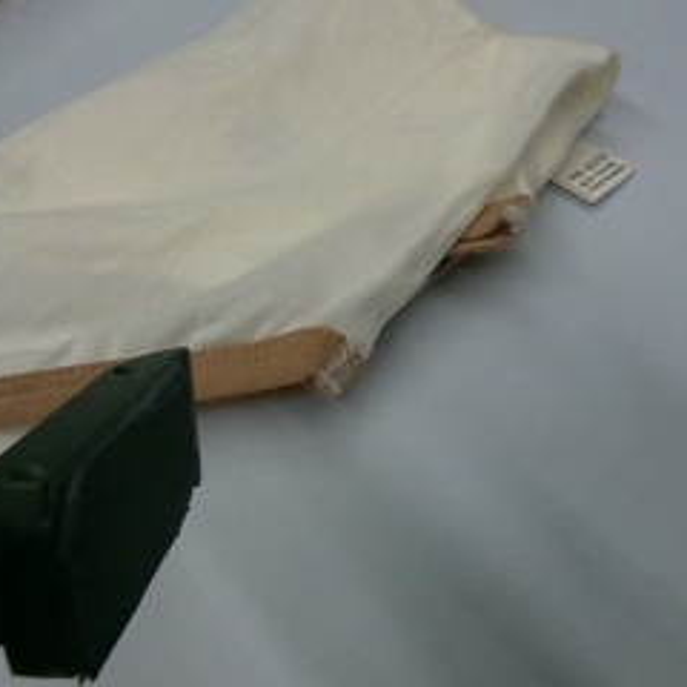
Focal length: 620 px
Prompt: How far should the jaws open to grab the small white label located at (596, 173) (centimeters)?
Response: 1.6 centimeters.

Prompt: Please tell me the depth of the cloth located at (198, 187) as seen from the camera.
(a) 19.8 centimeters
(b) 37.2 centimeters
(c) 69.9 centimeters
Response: (a) 19.8 centimeters

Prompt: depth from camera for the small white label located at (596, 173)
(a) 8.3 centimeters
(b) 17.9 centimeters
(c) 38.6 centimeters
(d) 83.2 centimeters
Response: (b) 17.9 centimeters

